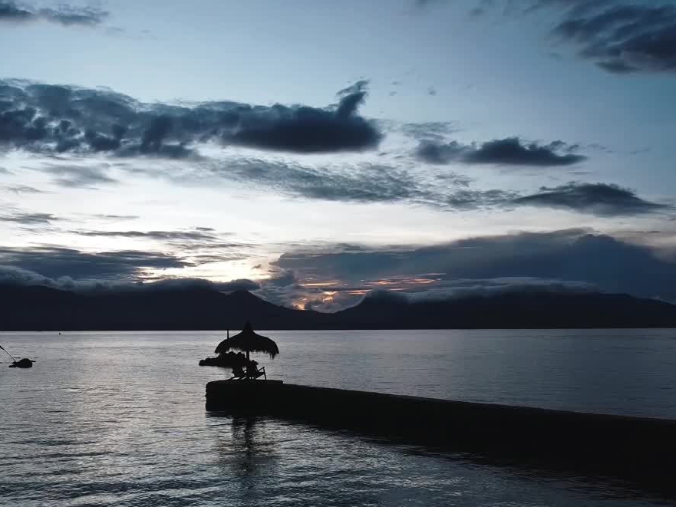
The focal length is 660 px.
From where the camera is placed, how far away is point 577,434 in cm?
2434

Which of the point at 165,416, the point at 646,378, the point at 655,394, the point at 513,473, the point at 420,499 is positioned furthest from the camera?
the point at 646,378

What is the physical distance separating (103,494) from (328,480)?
23.4 feet

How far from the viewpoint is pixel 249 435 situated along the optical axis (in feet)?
105

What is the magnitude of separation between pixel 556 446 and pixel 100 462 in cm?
1689

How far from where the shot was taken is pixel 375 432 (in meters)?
32.8

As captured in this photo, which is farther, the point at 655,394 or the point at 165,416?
the point at 655,394

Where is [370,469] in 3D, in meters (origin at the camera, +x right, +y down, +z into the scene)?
(1.15, 7.70, 23.84)

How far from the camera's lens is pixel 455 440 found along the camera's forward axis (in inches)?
1133

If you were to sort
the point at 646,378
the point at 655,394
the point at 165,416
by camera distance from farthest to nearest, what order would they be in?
the point at 646,378, the point at 655,394, the point at 165,416

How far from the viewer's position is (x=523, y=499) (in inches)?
759

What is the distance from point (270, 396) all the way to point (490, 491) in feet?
71.2

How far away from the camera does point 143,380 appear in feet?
238

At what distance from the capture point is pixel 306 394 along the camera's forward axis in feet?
125

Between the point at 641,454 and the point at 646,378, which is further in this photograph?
the point at 646,378

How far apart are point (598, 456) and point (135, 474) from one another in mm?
15874

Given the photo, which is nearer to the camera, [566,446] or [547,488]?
[547,488]

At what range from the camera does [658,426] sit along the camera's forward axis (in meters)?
22.3

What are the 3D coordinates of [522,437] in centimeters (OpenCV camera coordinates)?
(706, 708, 2614)

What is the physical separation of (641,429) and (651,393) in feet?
142

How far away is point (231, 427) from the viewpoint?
34.5 meters

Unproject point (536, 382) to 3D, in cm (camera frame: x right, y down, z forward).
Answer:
(2090, 1364, 7202)

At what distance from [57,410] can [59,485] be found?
972 inches
